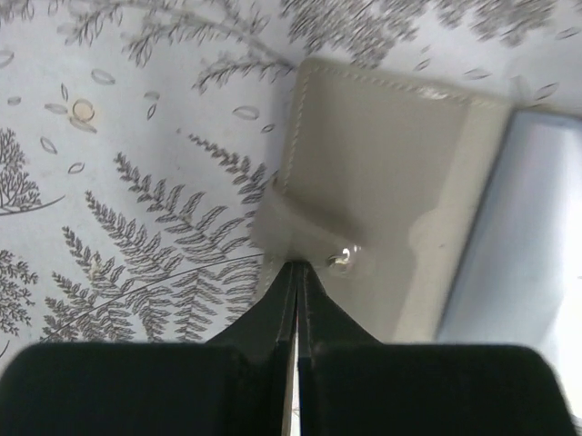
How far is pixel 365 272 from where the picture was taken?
15.3 cm

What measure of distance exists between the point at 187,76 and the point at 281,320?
0.305ft

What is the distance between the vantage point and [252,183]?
0.147 metres

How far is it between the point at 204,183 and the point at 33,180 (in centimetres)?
6.4

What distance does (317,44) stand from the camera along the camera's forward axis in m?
0.133

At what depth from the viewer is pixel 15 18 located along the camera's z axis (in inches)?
5.29

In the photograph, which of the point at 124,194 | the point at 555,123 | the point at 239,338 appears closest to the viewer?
the point at 239,338

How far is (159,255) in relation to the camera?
0.510 feet

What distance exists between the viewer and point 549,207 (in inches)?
5.22

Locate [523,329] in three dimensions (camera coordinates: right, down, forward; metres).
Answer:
(0.086, 0.041, 0.140)

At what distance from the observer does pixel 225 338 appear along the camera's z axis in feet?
0.261

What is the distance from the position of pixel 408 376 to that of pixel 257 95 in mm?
122

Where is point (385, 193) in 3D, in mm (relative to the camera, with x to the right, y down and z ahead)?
(35, -9, 145)

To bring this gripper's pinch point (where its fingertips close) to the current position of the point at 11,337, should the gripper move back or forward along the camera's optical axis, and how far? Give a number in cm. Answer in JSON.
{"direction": "forward", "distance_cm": 1.9}

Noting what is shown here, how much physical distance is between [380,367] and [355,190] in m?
0.117

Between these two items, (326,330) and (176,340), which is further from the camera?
(176,340)

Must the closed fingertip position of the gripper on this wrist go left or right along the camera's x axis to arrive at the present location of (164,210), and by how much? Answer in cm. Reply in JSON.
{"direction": "left", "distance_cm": 5.1}

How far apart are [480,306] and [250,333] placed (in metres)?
0.105

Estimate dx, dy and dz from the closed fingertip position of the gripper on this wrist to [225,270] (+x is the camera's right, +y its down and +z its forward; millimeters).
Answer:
(-29, 0, 7)

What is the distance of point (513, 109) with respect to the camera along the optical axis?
136 millimetres

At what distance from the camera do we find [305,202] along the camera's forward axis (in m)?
0.147

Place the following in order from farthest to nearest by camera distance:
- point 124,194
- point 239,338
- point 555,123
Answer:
point 124,194, point 555,123, point 239,338

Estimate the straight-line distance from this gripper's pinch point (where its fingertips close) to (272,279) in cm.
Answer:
1.4

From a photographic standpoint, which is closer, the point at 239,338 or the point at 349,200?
the point at 239,338

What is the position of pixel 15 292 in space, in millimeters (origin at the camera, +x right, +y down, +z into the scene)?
(-113, 31, 162)

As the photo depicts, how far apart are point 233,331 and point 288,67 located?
93mm
